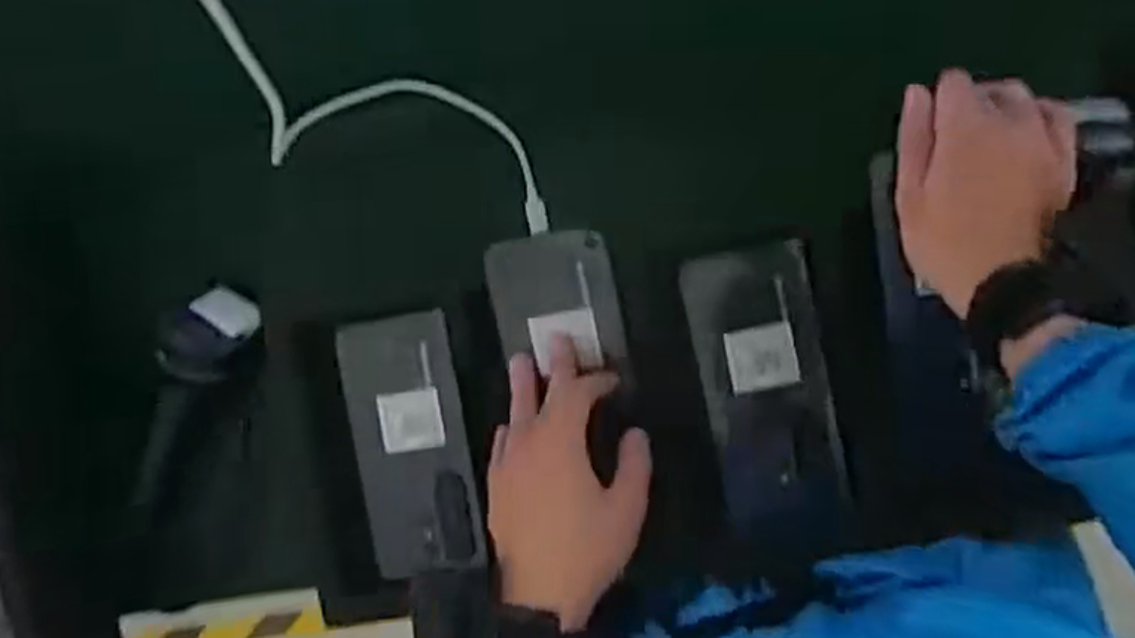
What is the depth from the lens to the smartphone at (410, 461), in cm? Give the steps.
Opposite edges: (387, 318), (434, 567)
Real span parallel to the image plane ≈ 16.3 cm
Span in the image = √((434 - 387)² + (567 - 318)²) = 253 px
Focal length ≈ 1050 px
Distance = focal length × real span / span in the image = 1050 × 16.3 / 253 = 67.6 cm
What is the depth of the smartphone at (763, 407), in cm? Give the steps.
Opposite edges: (740, 249), (795, 537)
Real span parallel to the image plane ≈ 17.8 cm
Span in the image = √((795 - 740)² + (537 - 249)²) = 293 px
Distance = focal length × real span / span in the image = 1050 × 17.8 / 293 = 63.8 cm
